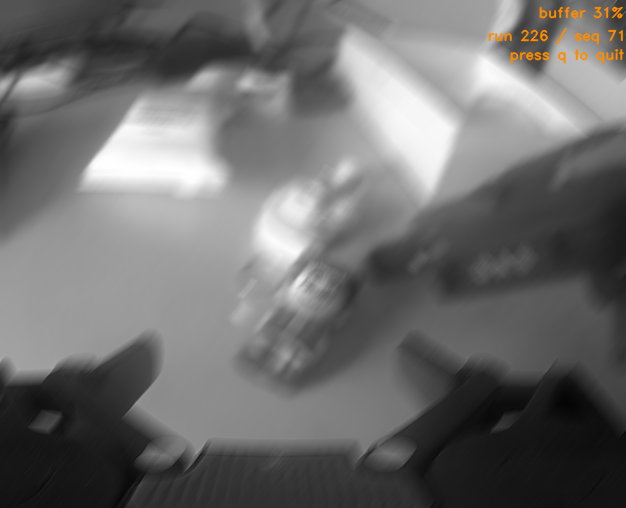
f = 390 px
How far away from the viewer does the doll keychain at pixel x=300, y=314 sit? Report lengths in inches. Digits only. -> 6.5
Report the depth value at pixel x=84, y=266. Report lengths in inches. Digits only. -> 7.6
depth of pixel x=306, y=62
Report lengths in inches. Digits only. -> 16.3
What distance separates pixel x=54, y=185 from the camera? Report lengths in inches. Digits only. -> 9.1
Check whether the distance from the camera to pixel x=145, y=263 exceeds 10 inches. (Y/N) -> N.
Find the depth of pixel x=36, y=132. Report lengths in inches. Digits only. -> 10.8
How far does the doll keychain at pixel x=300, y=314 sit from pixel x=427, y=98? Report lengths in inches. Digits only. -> 6.8
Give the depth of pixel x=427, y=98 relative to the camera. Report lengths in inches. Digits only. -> 9.5
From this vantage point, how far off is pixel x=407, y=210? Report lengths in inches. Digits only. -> 10.2
